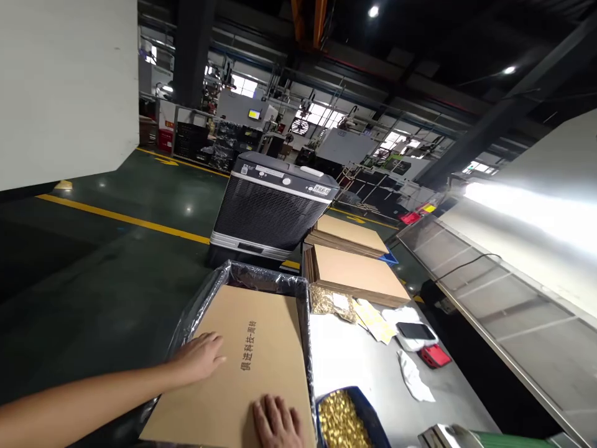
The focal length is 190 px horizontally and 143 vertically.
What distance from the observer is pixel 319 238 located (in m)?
1.267

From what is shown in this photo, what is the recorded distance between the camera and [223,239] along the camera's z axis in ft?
4.289

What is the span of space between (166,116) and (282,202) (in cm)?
406.0

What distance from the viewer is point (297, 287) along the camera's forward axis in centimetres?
83.3

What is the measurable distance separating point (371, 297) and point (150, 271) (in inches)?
62.94

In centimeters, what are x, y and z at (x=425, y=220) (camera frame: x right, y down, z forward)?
(89.5, -3.0, 146.8)

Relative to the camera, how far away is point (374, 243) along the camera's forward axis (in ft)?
4.690

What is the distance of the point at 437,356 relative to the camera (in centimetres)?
84.8

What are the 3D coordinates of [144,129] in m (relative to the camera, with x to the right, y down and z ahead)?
(-3.556, -2.895, 4.105)

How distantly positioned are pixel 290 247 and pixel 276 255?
0.160 meters

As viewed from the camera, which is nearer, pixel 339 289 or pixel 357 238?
pixel 339 289

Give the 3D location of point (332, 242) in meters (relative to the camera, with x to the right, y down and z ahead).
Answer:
(0.213, 0.154, 1.258)

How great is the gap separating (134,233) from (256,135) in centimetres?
275.1

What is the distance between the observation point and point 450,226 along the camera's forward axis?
1.302 meters

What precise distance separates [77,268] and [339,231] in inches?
77.15

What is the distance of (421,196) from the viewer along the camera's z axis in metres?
5.233

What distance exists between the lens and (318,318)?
81.4 centimetres

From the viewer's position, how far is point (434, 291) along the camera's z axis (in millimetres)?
1325

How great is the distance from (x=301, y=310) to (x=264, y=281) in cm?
20.5
